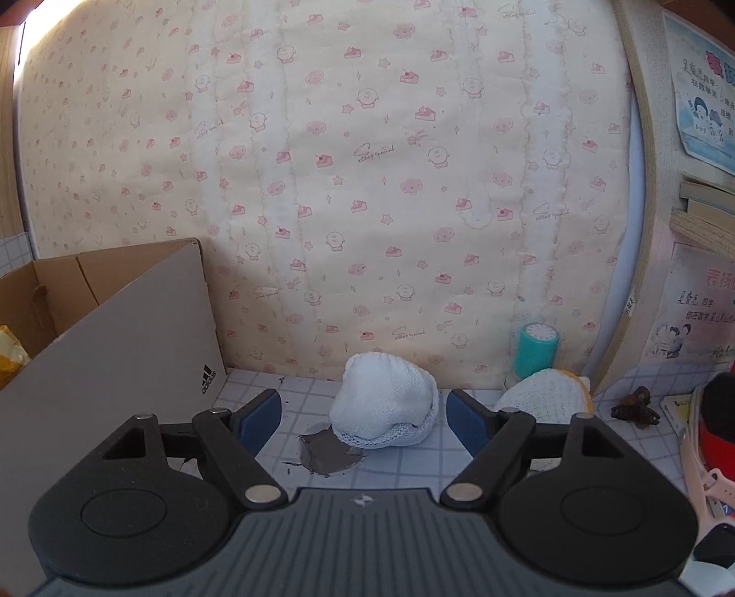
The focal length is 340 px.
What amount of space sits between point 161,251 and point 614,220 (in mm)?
295

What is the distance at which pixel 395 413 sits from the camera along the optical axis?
171 mm

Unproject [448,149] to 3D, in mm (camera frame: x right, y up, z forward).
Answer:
(46, 88, 167)

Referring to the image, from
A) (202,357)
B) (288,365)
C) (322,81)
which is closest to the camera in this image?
(322,81)

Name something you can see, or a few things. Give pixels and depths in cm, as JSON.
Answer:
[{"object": "white knitted glove", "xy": [383, 404], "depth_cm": 17.4}, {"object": "brown hair clip", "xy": [636, 406], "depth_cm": 18.2}, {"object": "checked desk cover", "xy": [413, 464], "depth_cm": 18.5}, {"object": "yellow cuff", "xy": [585, 392], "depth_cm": 16.2}, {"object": "teal cylinder", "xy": [535, 351], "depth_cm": 19.1}, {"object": "open cardboard shoe box", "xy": [115, 344], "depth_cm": 13.1}]

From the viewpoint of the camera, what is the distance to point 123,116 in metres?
0.18

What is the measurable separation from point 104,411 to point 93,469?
0.10 metres

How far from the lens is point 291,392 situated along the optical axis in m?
0.25

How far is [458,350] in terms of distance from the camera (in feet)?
0.75

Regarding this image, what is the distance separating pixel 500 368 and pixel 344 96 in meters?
0.21

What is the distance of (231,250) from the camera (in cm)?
22.0

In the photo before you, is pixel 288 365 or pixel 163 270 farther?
pixel 288 365

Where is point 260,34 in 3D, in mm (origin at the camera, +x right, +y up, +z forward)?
(-61, 165, 147)

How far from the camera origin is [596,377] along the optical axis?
201 millimetres

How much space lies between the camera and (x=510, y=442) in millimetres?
80

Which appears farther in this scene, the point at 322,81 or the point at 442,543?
the point at 322,81

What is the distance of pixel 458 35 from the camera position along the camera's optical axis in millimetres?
133

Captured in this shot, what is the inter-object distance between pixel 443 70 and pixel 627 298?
0.589 ft
